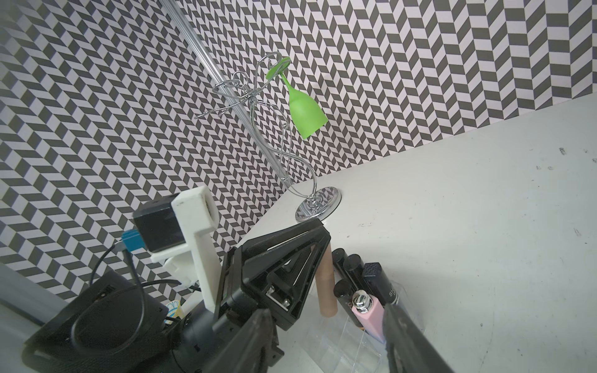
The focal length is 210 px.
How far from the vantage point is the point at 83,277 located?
0.505m

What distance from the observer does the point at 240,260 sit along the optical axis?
0.617 ft

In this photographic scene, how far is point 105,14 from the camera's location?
589 millimetres

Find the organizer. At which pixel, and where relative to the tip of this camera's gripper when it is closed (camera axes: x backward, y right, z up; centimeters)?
(339, 346), offset (-16.5, 2.9, -12.5)

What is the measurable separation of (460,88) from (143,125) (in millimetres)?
860

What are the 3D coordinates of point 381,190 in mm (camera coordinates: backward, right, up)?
(-496, 158, 12)

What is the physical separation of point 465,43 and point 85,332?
661 millimetres

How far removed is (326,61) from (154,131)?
56.0 cm

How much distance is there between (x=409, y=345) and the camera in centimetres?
6.6

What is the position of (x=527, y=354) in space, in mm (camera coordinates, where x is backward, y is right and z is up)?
(-175, 180, -126)

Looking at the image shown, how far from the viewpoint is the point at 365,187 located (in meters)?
0.546

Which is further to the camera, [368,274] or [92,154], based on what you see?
[92,154]

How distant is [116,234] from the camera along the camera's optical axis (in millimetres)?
553

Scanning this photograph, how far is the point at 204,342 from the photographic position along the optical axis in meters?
0.174

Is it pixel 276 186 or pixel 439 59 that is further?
pixel 276 186

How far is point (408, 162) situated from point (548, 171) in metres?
0.250

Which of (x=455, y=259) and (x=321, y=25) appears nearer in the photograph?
(x=455, y=259)

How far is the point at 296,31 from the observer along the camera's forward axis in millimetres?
568
